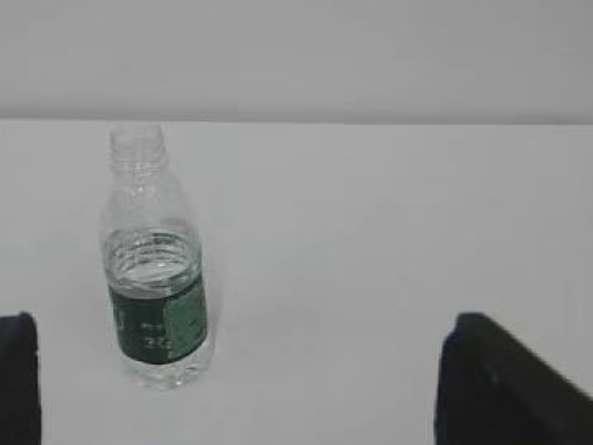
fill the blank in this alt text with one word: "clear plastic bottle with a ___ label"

Green

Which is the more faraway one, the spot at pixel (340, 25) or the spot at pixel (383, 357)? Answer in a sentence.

Between the spot at pixel (340, 25) and the spot at pixel (383, 357), the one lying at greater depth is the spot at pixel (340, 25).

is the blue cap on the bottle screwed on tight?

No cap on it, the top is open.

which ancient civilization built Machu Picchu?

The Inca

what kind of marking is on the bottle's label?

It has some small pale lettering printed on it.

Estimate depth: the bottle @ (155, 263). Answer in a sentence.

Looking through the camera, the bottle @ (155, 263) is about 45.2 centimeters away.

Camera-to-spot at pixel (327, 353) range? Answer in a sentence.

The z-distance from the camera to the spot at pixel (327, 353) is 53.1 centimeters.

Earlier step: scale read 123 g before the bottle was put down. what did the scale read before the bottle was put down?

The scale read 123 g.

